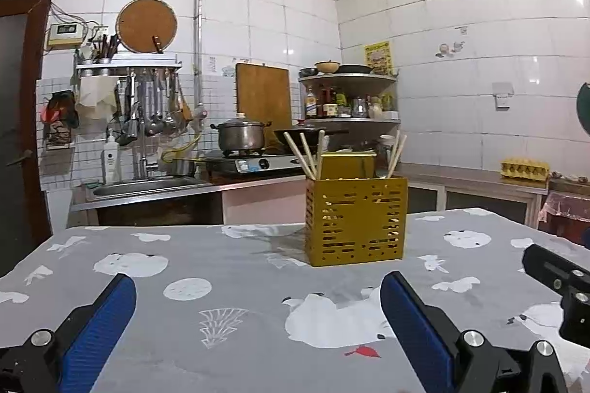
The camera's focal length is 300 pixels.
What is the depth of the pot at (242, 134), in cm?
151.9
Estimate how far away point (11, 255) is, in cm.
121.2
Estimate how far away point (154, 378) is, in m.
0.201
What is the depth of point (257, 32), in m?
1.881
